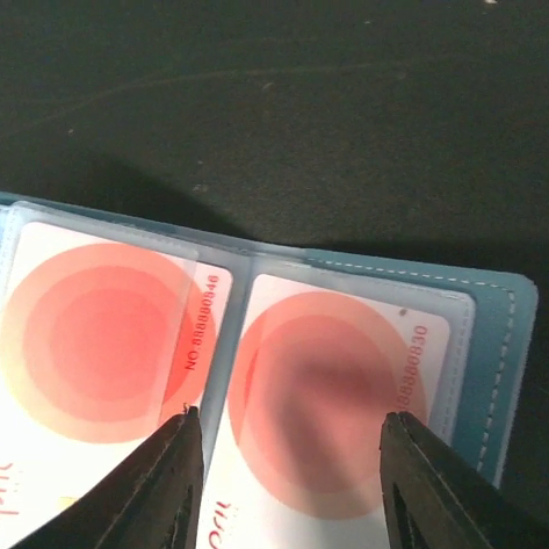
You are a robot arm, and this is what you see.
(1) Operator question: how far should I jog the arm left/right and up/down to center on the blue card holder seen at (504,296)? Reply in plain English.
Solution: 1.9 inches right and 0.9 inches up, roughly.
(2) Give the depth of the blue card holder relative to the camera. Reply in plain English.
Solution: I'd estimate 4.1 inches.
